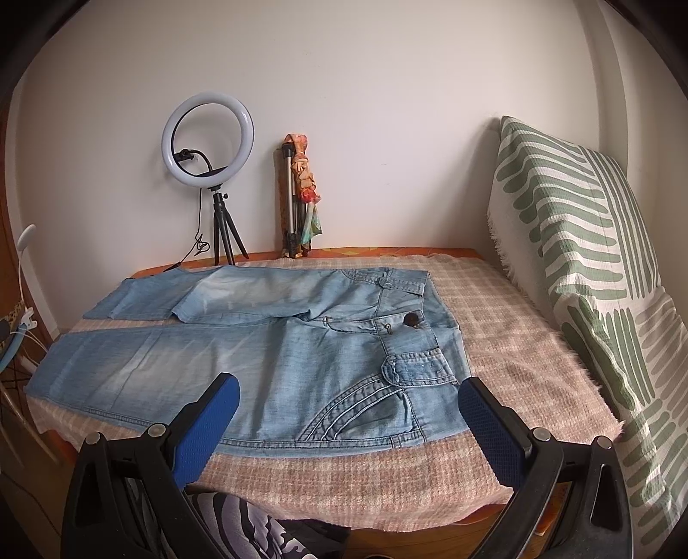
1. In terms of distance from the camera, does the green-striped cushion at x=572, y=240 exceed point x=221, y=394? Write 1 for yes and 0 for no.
1
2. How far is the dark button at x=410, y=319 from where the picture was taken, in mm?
400 millimetres
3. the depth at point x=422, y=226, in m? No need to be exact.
0.72 metres
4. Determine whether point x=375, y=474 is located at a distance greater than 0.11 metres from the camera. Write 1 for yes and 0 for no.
1
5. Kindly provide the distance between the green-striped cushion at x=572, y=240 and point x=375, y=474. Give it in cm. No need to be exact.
56 centimetres
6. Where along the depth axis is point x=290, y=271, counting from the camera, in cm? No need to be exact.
60 centimetres
